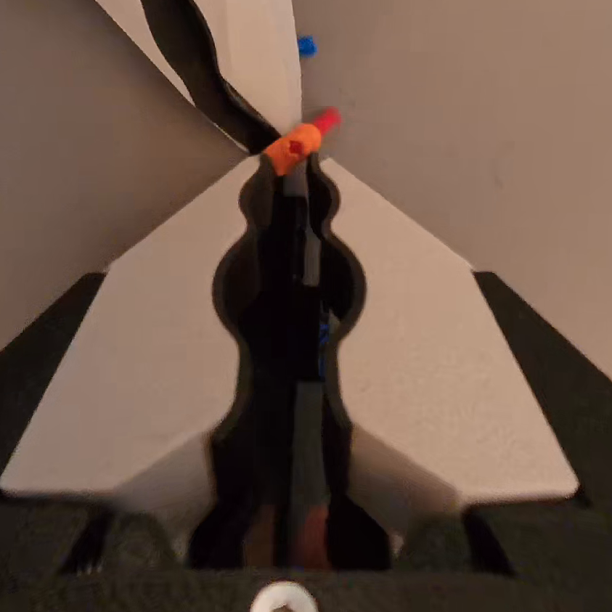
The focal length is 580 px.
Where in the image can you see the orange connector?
(295, 149)

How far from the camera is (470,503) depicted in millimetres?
67

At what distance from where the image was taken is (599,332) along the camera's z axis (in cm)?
15.0

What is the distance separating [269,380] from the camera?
0.16 meters

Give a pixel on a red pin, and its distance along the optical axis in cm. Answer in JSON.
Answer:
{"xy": [325, 120], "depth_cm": 15.6}

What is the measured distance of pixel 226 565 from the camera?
0.529ft

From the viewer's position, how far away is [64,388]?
0.08 meters

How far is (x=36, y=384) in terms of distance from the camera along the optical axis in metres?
0.08

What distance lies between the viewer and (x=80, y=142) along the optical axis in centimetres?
17.5
